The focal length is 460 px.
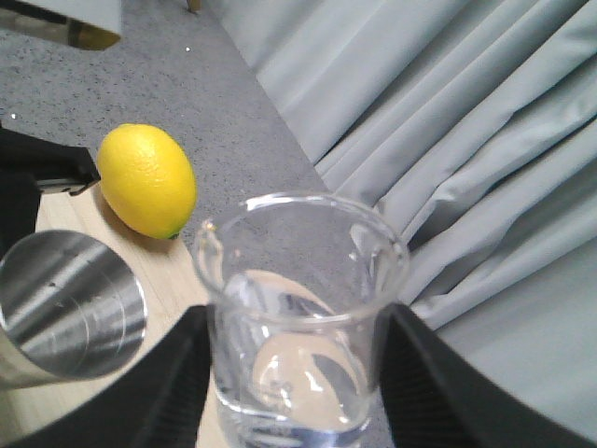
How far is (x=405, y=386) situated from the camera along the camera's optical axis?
96 mm

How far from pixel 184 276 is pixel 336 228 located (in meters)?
0.256

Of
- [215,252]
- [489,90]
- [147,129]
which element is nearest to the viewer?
[215,252]

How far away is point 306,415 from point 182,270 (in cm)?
25.6

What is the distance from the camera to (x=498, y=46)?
1.718 ft

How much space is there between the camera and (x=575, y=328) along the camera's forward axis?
0.530m

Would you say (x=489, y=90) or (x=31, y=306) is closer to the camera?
(x=31, y=306)

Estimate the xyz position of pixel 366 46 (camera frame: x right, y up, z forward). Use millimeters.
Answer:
(89, 231, 633)

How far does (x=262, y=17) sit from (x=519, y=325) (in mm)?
586

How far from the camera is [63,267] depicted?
0.141m

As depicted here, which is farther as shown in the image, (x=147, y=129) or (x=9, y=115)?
(x=9, y=115)

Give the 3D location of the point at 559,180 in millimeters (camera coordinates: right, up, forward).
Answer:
(276, 36, 493)

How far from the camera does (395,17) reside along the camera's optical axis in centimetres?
60.7

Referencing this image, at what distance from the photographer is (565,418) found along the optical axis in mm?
517

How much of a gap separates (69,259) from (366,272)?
9.1 cm

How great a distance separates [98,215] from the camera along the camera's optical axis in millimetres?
330

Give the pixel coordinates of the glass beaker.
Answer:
(299, 300)

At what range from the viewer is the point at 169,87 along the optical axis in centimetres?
54.3
